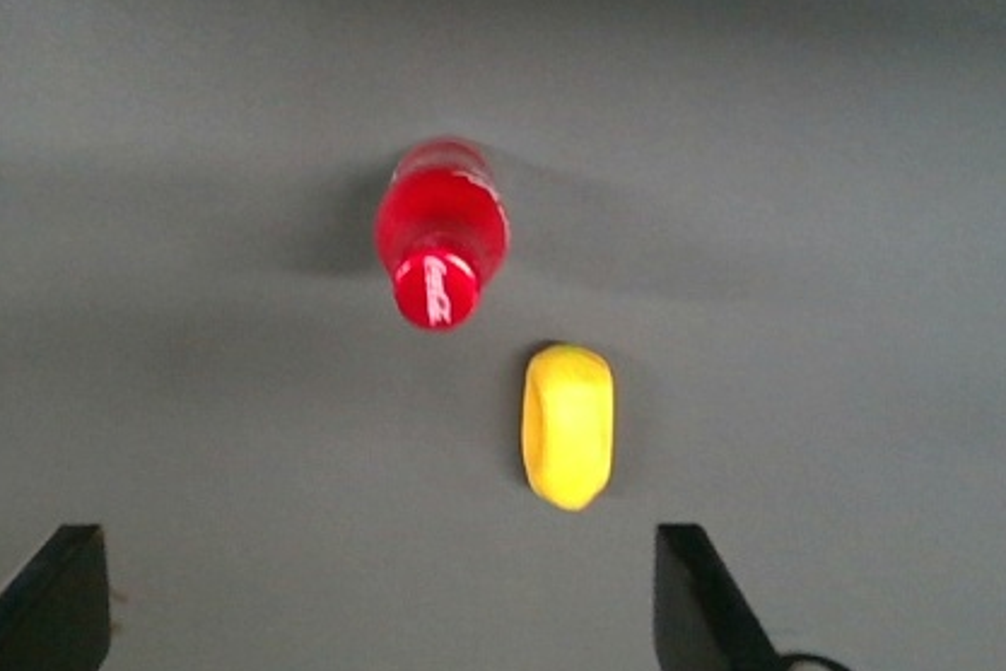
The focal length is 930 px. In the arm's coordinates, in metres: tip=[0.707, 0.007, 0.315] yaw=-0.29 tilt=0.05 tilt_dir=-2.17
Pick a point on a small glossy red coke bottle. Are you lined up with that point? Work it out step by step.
Small glossy red coke bottle: pixel (442, 223)
Going straight down, the gripper lands at: (406, 316)
Offset right in the picture: about 0.012 m
Offset up in the picture: about 0.024 m
Picture right, in the arm's axes = (cos(yaw), sin(yaw)) = (cos(-0.29), sin(-0.29)) = (0.958, -0.286)
Picture up, in the arm's axes = (-sin(yaw), cos(yaw)) = (0.286, 0.958)
Move = offset right * picture right + offset up * picture up = 0.012 * (0.958, -0.286) + 0.024 * (0.286, 0.958) = (0.018, 0.020) m
Target = tip + move = (0.707, 0.007) + (0.018, 0.020) = (0.725, 0.027) m
Distance to move = sqrt(0.018^2 + 0.020^2) = 0.027 m
Lined up (within 0.02 m)? 0.027 >= 0.02, so no
